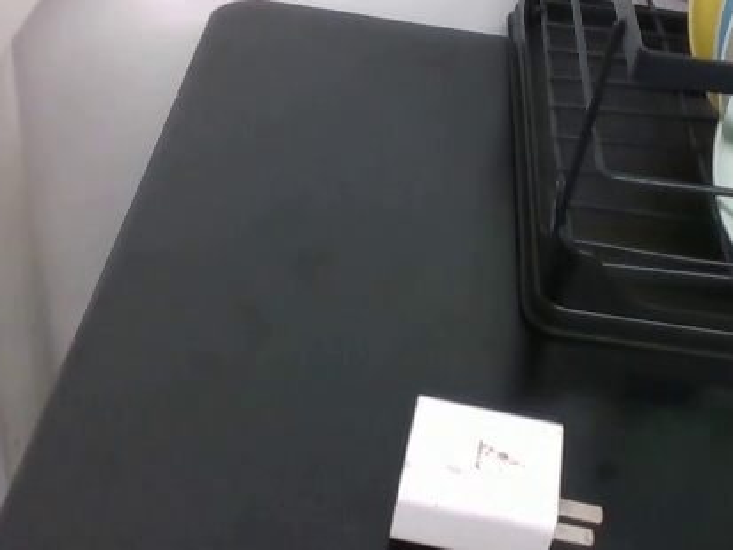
camera to point (504, 474) distance pls
a. 2094 millimeters b. 647 millimeters c. 1163 millimeters d. 359 millimeters
d. 359 millimeters
Estimate the real-world distance between point (556, 227) and point (187, 281).
a. 677 millimeters b. 160 millimeters c. 78 millimeters d. 329 millimeters
b. 160 millimeters
Determine the additional camera distance of point (407, 41) over point (636, 164).
a. 92 millimeters b. 65 millimeters c. 46 millimeters
a. 92 millimeters
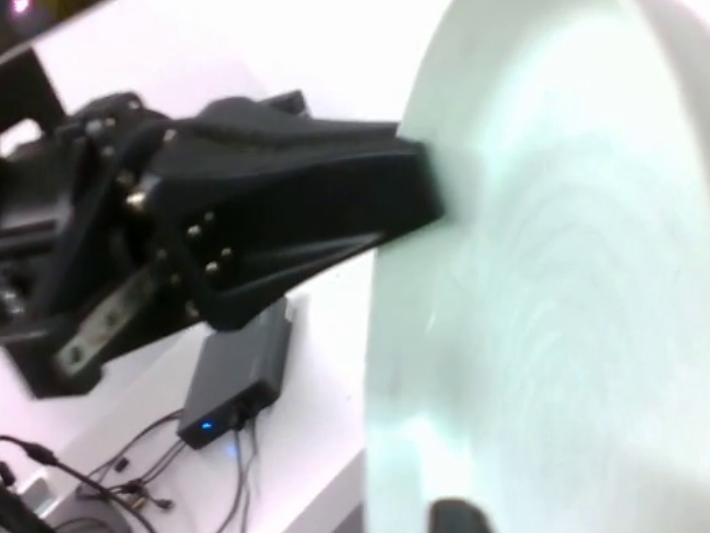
camera to point (45, 233) distance pls
a. 252 millimeters b. 399 millimeters c. 631 millimeters d. 160 millimeters
a. 252 millimeters
Estimate the real-world distance between point (177, 322) and point (64, 258).
a. 33 millimeters b. 9 millimeters c. 63 millimeters d. 17 millimeters
a. 33 millimeters
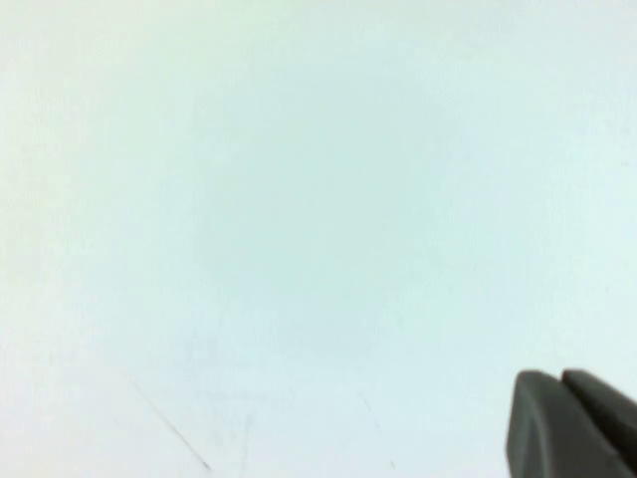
camera to point (212, 159) distance pls
a. 178 millimeters b. 365 millimeters
b. 365 millimeters
Estimate the real-world distance between point (547, 68) and point (341, 44).
a. 117 millimeters b. 221 millimeters
a. 117 millimeters
